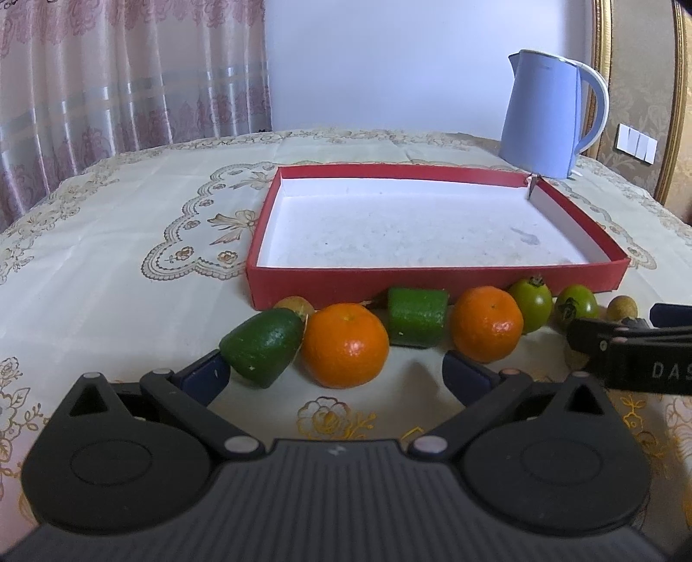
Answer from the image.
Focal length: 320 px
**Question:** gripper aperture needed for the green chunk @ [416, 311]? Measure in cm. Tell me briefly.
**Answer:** Maybe 3 centimeters.

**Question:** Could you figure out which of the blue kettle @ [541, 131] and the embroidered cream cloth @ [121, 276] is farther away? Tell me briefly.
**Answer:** The blue kettle is the farther one.

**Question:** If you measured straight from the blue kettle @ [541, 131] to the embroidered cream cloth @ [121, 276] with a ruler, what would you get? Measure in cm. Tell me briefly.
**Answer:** About 63 centimeters.

